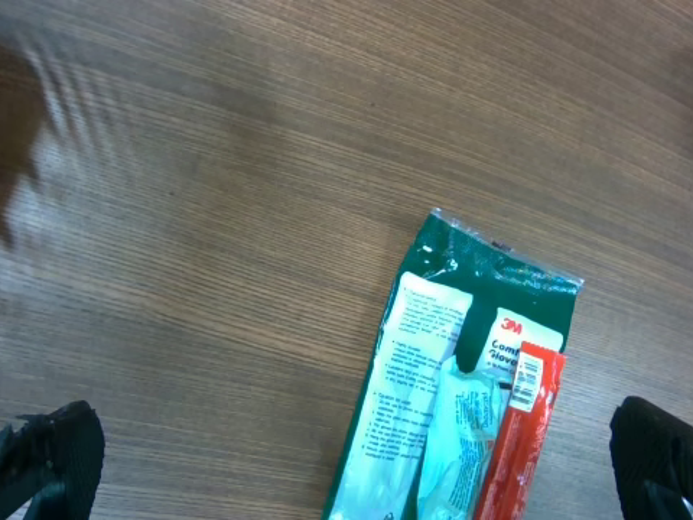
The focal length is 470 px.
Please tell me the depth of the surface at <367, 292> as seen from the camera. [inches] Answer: about 12.0 inches
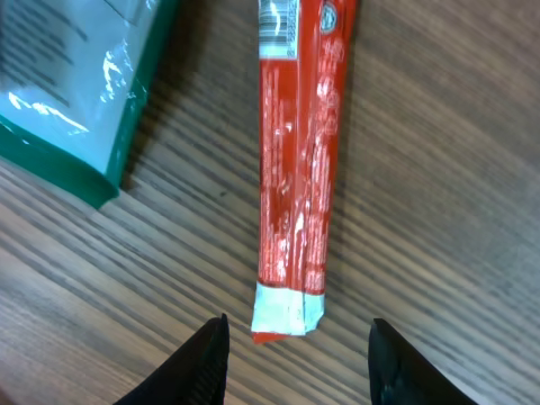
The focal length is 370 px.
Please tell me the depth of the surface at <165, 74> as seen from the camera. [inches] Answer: about 5.5 inches
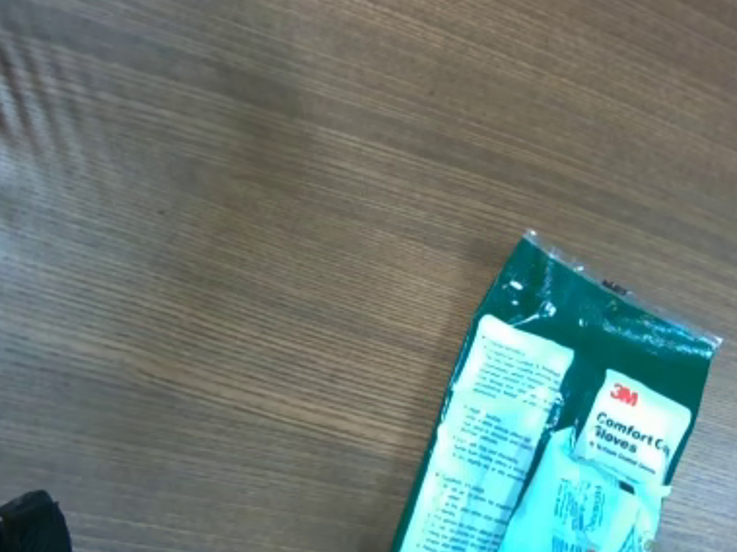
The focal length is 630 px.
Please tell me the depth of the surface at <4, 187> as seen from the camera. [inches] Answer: about 10.9 inches
